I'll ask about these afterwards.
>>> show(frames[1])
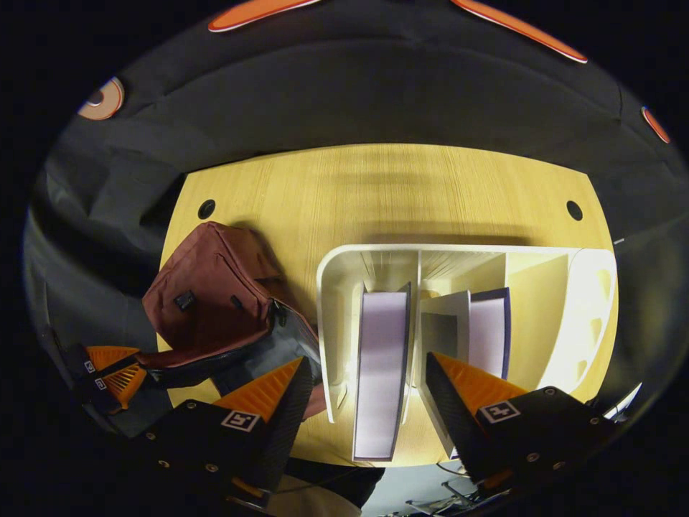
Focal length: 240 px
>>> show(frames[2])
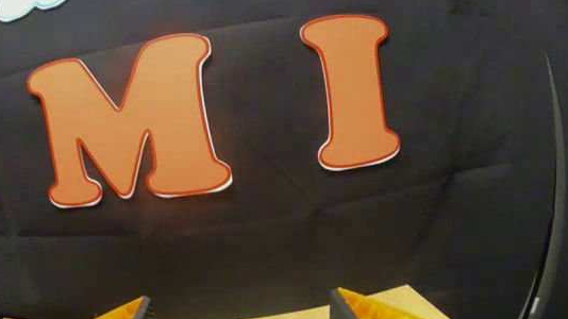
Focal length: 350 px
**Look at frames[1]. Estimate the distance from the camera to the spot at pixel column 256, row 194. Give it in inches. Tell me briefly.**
Estimated at 16.9 in.

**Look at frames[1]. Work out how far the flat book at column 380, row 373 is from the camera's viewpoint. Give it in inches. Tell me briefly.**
Close to 4.9 in.

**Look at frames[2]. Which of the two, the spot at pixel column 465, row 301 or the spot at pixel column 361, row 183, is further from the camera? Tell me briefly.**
The spot at pixel column 465, row 301 is more distant.

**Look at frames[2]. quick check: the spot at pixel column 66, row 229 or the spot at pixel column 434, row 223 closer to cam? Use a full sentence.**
The spot at pixel column 66, row 229 is nearer the lens.

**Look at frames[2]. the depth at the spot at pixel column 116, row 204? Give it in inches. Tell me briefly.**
It's roughly 22.1 in from the lens.

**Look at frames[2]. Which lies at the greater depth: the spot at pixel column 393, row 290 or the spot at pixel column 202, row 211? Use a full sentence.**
The spot at pixel column 393, row 290 is the farther one.

